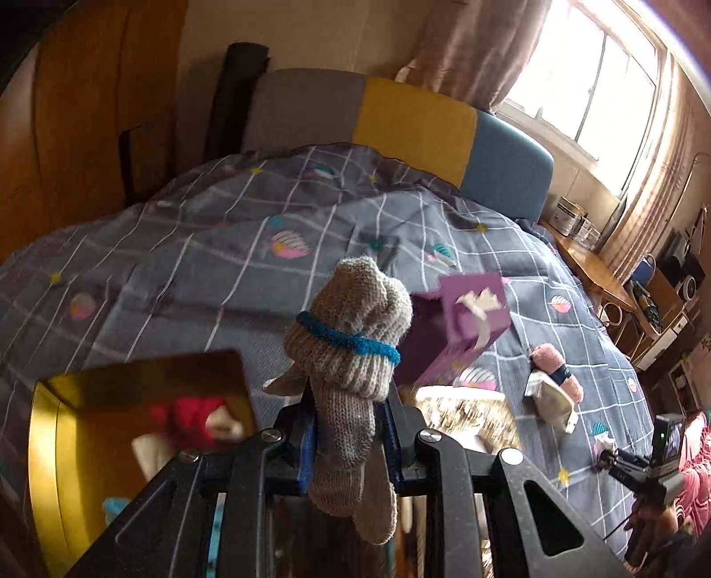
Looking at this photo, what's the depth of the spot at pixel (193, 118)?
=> about 868 mm
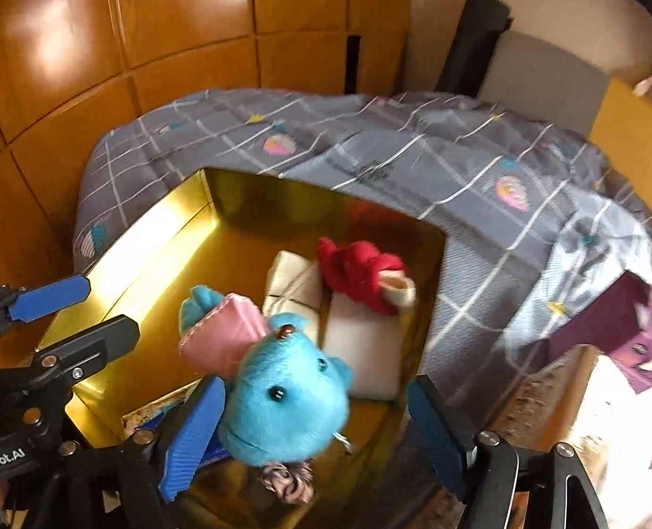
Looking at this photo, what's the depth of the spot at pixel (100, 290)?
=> about 217 mm
